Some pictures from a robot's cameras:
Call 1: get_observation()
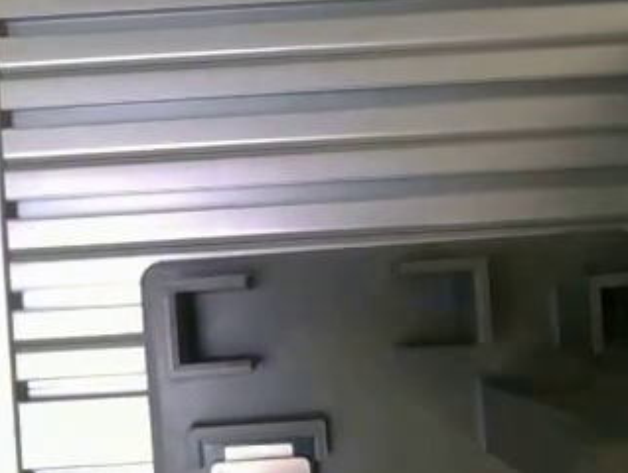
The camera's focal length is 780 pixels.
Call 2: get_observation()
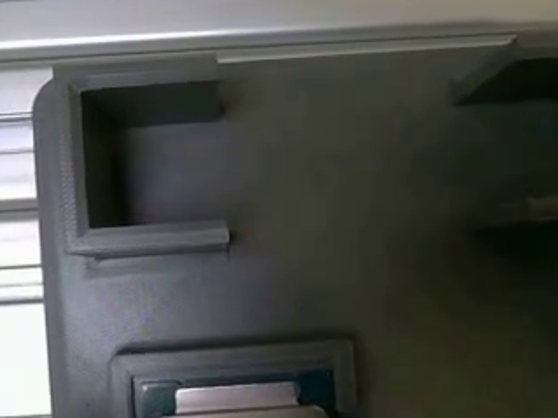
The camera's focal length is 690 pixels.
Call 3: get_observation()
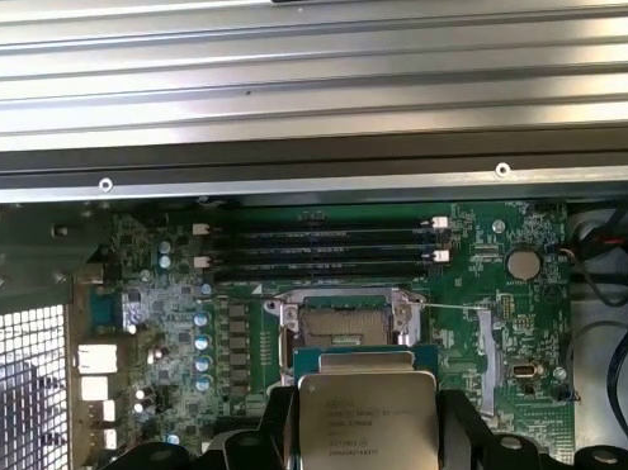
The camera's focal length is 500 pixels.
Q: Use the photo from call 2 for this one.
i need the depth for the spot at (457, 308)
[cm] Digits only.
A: 17.6
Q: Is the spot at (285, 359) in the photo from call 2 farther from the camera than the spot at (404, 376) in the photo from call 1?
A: nope
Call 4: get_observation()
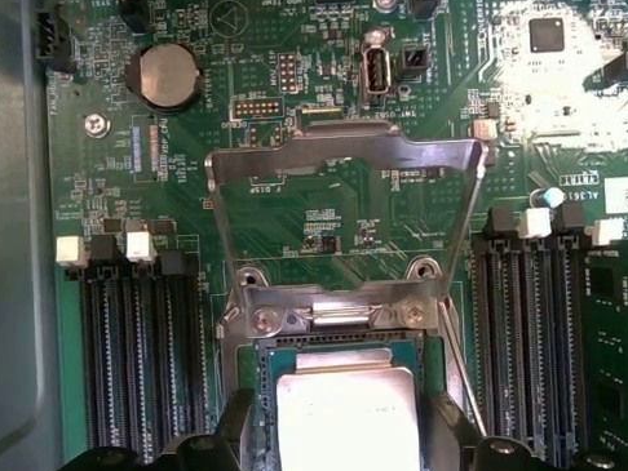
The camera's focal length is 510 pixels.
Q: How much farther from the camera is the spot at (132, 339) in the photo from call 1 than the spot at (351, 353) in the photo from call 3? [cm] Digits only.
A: 18.0
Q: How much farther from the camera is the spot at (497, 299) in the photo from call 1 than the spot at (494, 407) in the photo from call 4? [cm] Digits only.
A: 17.3
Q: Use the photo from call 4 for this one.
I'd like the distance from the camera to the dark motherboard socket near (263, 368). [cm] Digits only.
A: 15.8
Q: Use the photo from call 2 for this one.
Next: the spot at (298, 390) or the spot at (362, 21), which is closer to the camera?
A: spot at (298, 390)
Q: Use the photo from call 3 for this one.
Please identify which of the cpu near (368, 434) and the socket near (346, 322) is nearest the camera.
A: cpu
